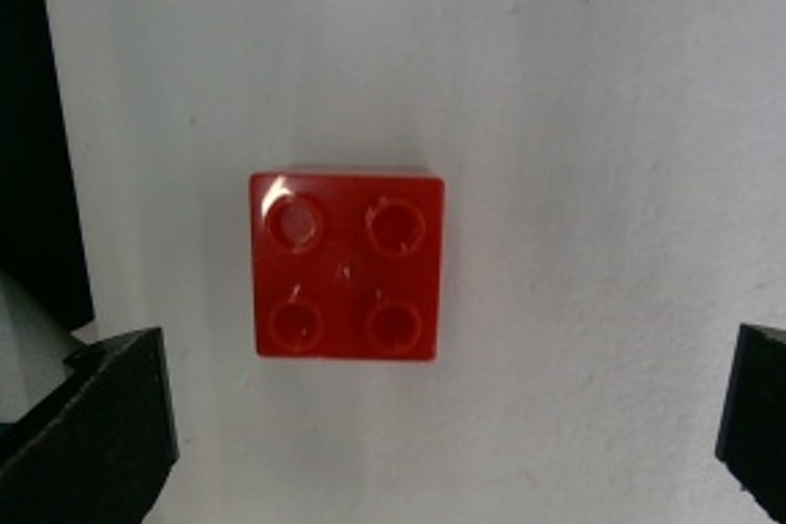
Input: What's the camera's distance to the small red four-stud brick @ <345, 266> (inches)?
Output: Around 3.9 in.
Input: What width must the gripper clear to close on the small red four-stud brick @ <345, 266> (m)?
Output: That'd be about 0.031 m.
